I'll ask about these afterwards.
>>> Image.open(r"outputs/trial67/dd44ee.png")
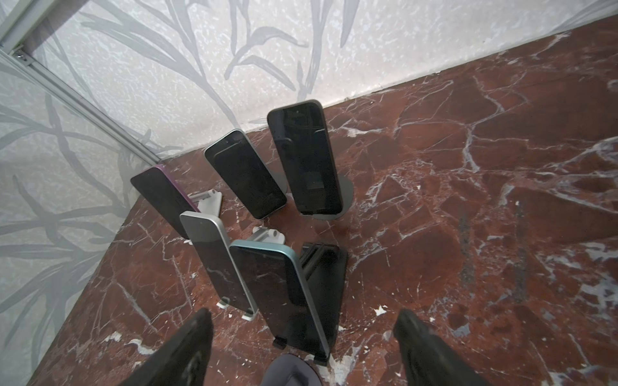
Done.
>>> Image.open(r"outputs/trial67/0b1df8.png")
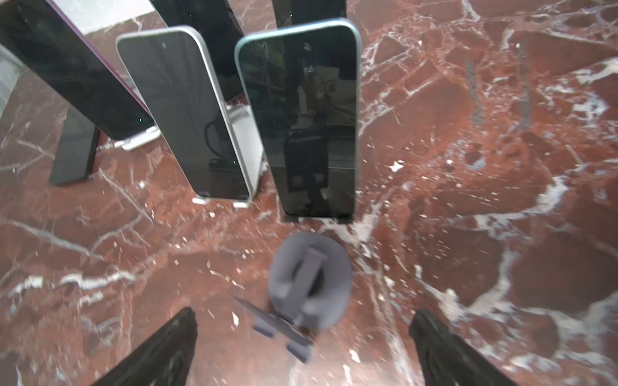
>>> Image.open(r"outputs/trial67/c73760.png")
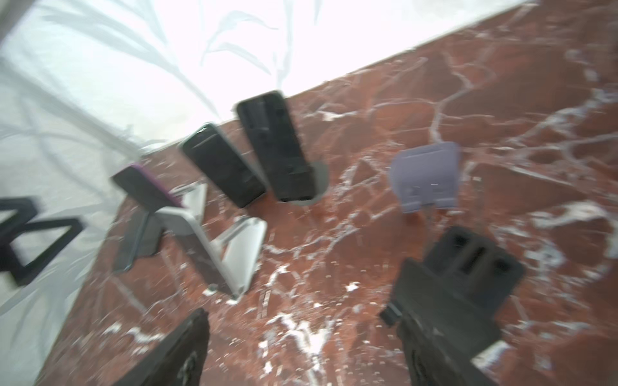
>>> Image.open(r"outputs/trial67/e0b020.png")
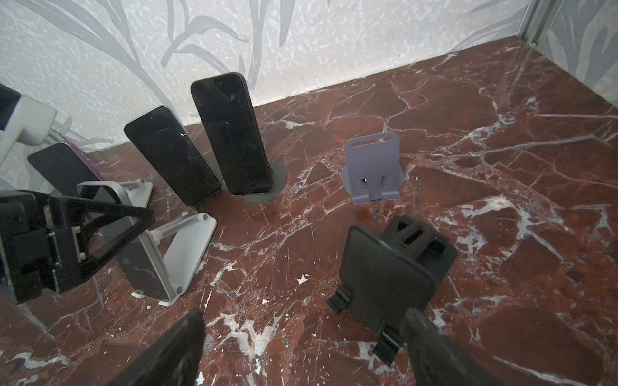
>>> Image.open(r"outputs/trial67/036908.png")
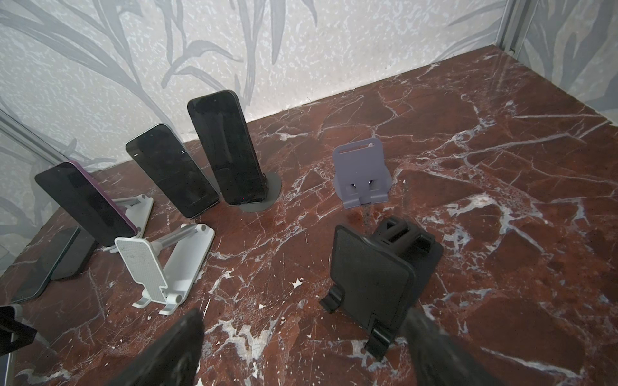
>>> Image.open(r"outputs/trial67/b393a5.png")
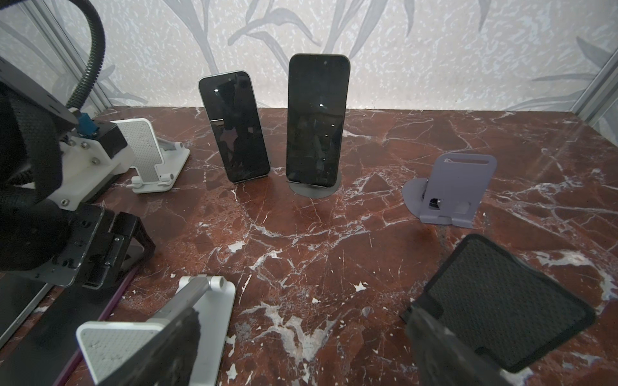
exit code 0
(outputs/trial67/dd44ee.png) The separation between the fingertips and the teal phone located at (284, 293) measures 0.109 m.
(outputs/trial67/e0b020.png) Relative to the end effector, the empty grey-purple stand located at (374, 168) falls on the right.
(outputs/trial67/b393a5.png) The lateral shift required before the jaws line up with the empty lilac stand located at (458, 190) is 0.182 m right.
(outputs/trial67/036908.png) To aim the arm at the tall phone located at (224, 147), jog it 0.100 m left and 0.008 m up.
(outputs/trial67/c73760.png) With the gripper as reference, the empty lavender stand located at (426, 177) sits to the right.
